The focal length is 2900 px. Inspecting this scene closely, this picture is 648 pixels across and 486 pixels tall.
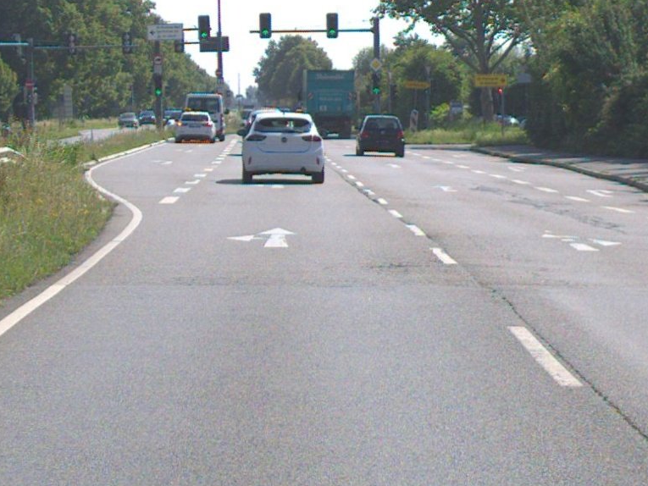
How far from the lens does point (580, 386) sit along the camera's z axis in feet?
53.9

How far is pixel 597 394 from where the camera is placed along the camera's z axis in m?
16.0

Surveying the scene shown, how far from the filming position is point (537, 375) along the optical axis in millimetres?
17071

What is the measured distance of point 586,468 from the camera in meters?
12.6

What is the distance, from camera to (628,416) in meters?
14.8

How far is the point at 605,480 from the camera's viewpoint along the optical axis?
1235 cm

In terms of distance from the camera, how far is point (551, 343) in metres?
19.2

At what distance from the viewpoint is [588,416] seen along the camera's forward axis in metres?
14.8
